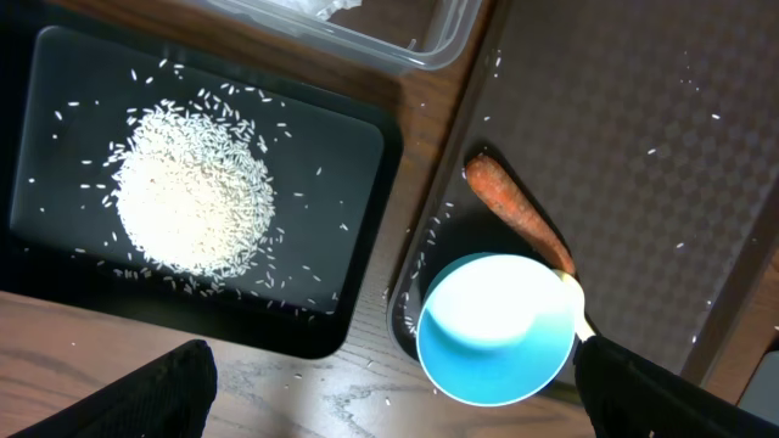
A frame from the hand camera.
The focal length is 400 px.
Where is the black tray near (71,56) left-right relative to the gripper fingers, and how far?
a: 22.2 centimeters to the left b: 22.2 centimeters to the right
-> a: 22.2 centimeters to the left
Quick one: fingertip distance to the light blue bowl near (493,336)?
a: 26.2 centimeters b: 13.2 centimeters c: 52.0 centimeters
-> a: 26.2 centimeters
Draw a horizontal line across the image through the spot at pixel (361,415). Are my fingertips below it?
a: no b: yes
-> a: no
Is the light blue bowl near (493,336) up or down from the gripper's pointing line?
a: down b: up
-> a: down
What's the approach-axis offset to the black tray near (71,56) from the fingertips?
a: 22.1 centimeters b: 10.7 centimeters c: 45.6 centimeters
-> a: 22.1 centimeters
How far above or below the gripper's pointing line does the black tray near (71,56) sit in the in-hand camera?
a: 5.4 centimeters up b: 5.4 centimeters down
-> a: 5.4 centimeters up
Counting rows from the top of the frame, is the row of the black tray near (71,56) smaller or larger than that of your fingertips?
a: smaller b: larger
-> a: smaller
